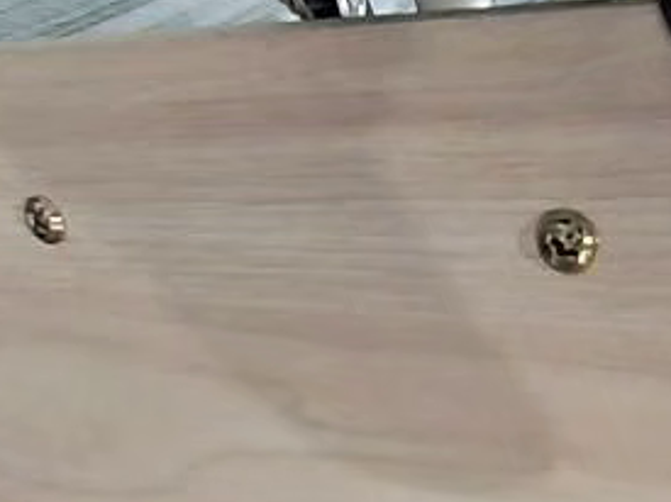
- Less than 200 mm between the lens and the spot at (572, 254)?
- yes
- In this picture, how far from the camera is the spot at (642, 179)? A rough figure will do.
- 97 mm
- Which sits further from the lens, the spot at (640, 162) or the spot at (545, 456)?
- the spot at (545, 456)
